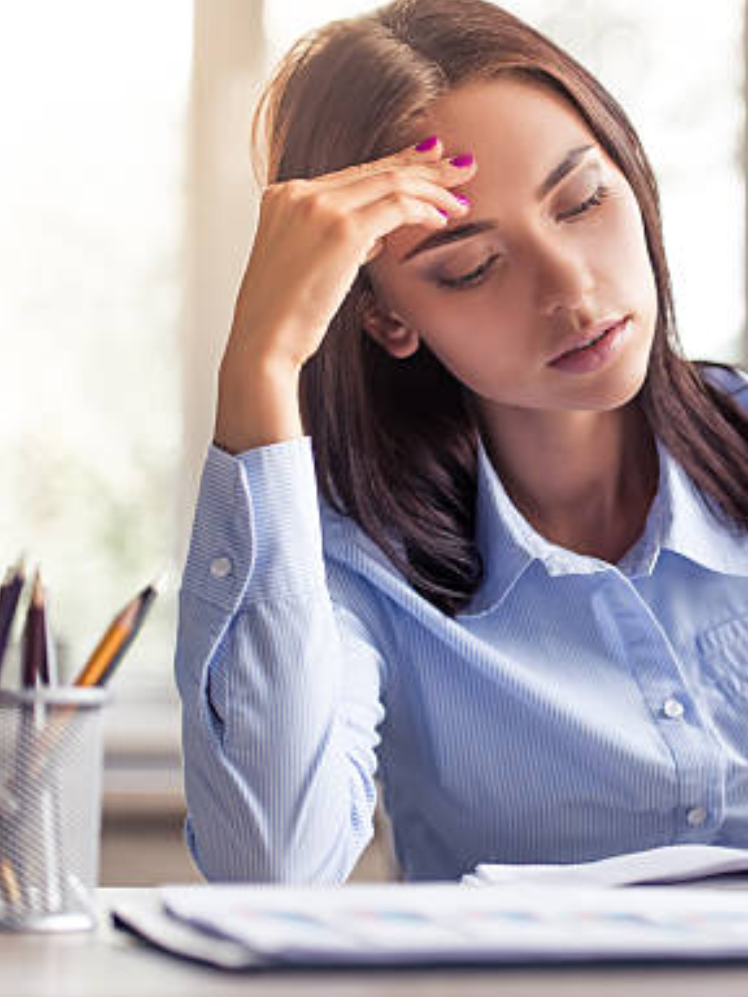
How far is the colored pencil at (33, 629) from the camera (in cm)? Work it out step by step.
Edges: (33, 573), (33, 689)
Real size parallel to the image plane: about 5.0 cm
Apparent size = 689 - 573 = 116 px
Focal length: about 1780 px
Depth = focal length * real size / apparent size = 1780 * 5.0 / 116 = 76.7 cm
